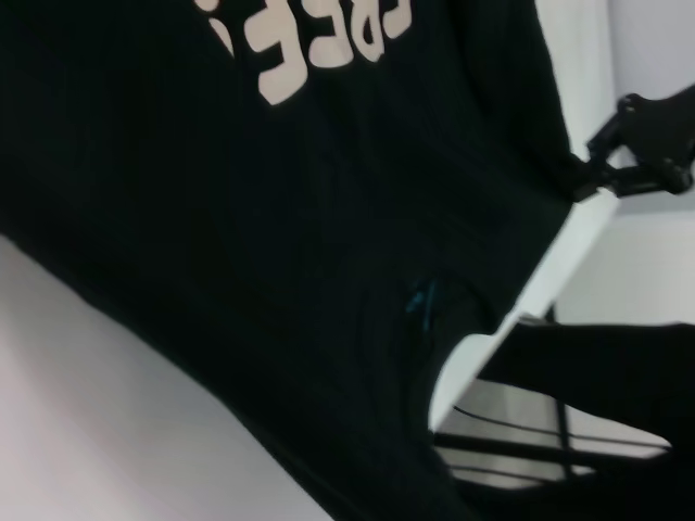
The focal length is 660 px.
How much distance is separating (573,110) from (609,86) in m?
0.17

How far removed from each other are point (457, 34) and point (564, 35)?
0.911ft

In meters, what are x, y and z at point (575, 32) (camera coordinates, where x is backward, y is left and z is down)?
(-0.683, -0.240, -0.238)

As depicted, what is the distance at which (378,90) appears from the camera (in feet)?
1.11

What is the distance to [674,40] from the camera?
0.76 metres

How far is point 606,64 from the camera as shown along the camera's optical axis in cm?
78.6

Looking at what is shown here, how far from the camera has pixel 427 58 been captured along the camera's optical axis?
39.1 cm

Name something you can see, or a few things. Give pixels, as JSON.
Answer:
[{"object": "collar", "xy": [456, 325]}]

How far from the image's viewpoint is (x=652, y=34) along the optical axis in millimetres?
767

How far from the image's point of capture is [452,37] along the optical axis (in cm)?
41.9

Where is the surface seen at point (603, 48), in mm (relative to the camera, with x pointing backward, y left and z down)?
(-773, -304, -250)

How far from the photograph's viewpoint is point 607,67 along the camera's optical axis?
0.79 metres

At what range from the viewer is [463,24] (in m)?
0.42
